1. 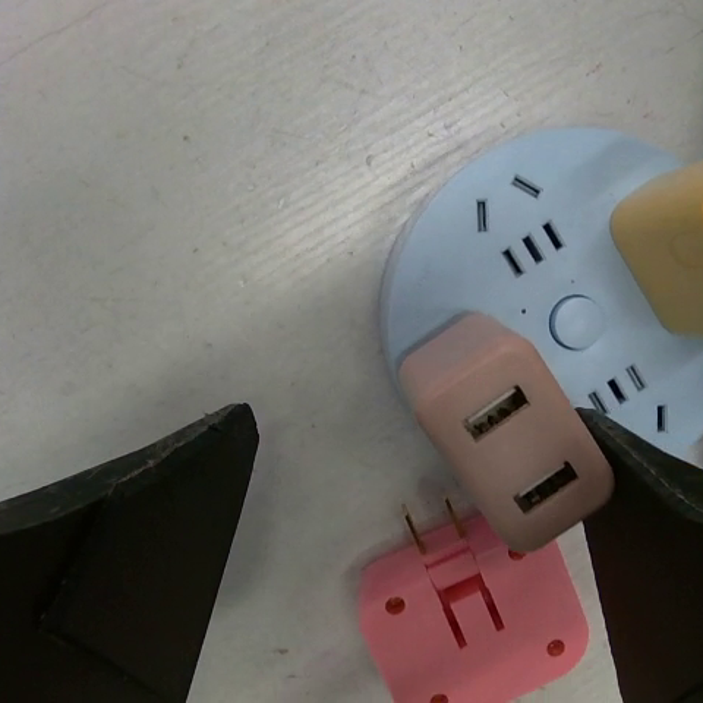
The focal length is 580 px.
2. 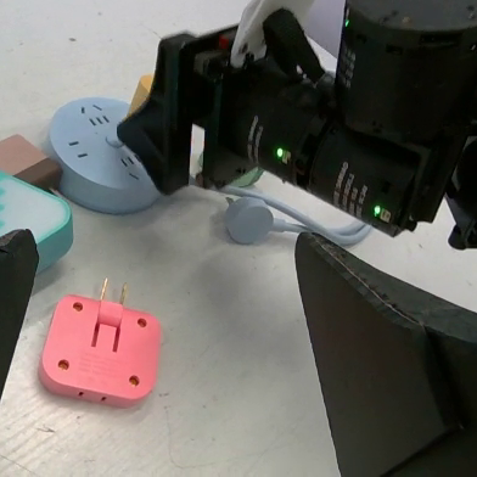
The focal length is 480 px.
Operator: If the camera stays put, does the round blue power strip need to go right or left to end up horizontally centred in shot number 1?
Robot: Left
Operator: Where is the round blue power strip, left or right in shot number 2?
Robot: Left
